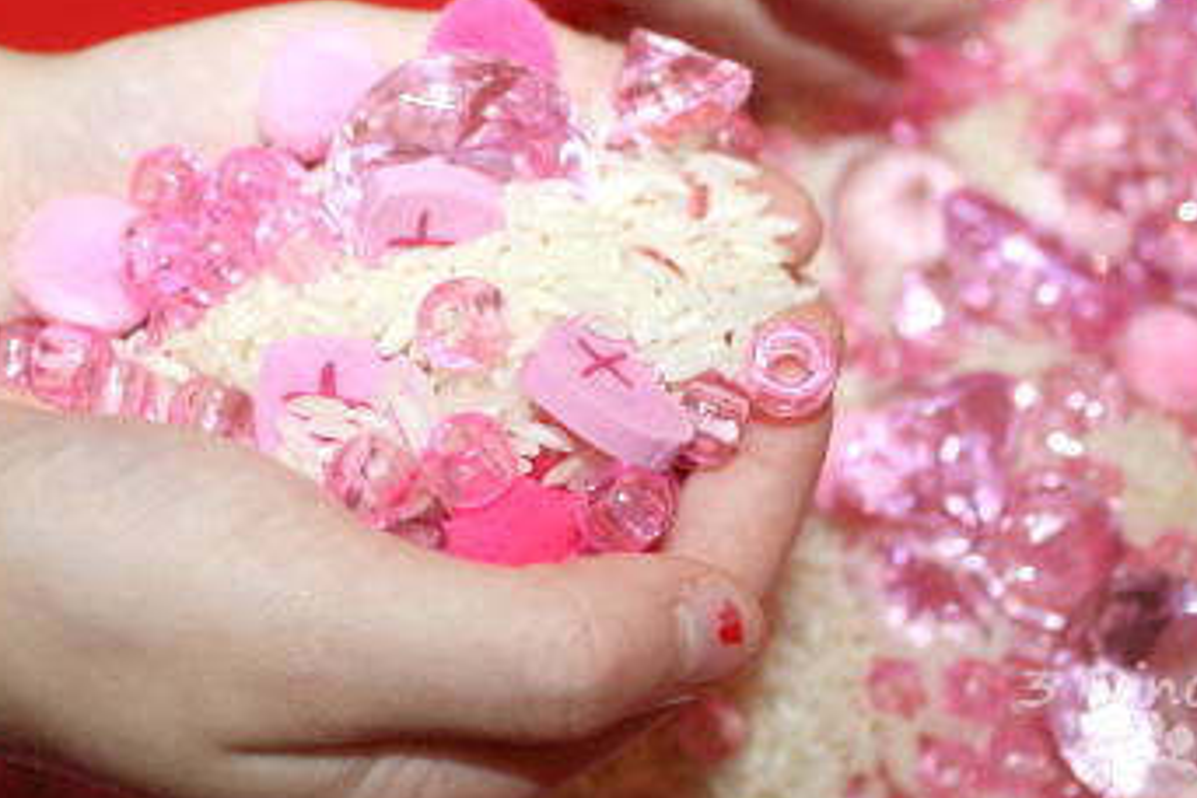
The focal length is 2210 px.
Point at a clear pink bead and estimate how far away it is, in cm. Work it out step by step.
Pixel: (460, 127)
Opposite edges: (334, 141), (575, 117)
Size in the image = √((575 − 334)² + (141 − 117)²) = 242 px
True size ≈ 2.4 cm
Depth = focal length × true size / size in the image = 2210 × 2.4 / 242 = 21.9 cm
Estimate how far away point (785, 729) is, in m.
0.250
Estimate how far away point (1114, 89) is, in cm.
28.3
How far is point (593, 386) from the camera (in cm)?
20.0
